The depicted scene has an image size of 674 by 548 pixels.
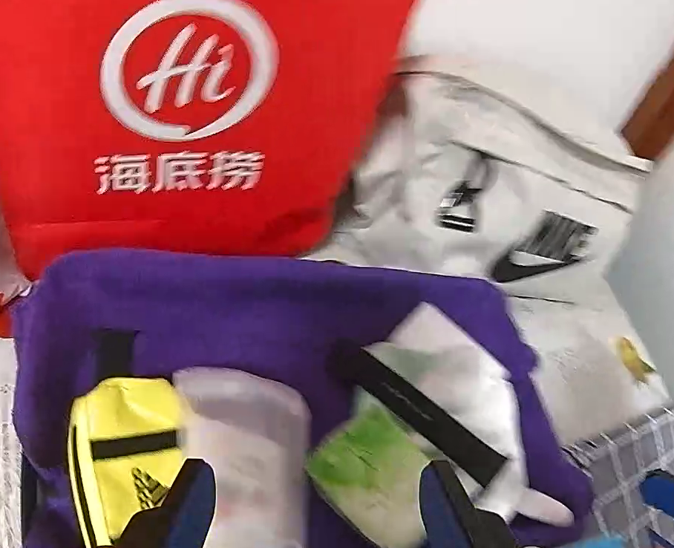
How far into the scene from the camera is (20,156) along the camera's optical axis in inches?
7.92

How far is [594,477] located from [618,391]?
126 mm

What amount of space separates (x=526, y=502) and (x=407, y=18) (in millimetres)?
297

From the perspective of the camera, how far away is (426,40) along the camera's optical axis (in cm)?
37.7

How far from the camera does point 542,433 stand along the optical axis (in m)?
0.287

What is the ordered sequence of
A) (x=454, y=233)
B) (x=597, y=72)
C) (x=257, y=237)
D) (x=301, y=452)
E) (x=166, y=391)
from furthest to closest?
(x=597, y=72) > (x=454, y=233) > (x=257, y=237) > (x=301, y=452) > (x=166, y=391)

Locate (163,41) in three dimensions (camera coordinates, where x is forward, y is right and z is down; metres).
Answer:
(0.187, -0.079, -0.114)

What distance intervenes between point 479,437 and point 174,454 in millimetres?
178

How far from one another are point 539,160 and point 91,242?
335mm

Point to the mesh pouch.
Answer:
(251,470)

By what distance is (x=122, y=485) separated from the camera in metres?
0.178

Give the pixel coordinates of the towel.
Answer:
[251, 299]

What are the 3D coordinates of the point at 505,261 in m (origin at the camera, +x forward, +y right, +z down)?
(0.364, 0.140, -0.014)

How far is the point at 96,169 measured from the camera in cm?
22.7

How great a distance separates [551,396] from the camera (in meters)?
0.357

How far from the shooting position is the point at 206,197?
0.892ft

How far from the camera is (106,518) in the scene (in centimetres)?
16.6

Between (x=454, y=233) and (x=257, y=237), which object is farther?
(x=454, y=233)

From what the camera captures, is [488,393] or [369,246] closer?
[488,393]
